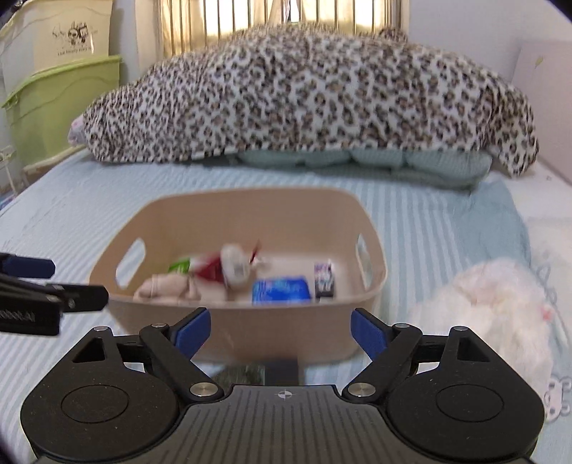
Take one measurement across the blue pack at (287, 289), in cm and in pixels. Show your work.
Real size ≈ 6.6 cm
Edge pixels: (252, 291), (309, 289)
Size in pixels = √((309 - 252)² + (291 - 289)²) = 57 px
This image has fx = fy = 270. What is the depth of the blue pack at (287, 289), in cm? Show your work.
Distance = focal length × real size / size in pixels = 270 × 6.6 / 57 = 31.3 cm
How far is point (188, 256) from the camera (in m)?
0.402
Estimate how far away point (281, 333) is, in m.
0.211
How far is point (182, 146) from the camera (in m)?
0.660
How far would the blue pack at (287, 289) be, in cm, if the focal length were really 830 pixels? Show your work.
Distance = focal length × real size / size in pixels = 830 × 6.6 / 57 = 96.1 cm
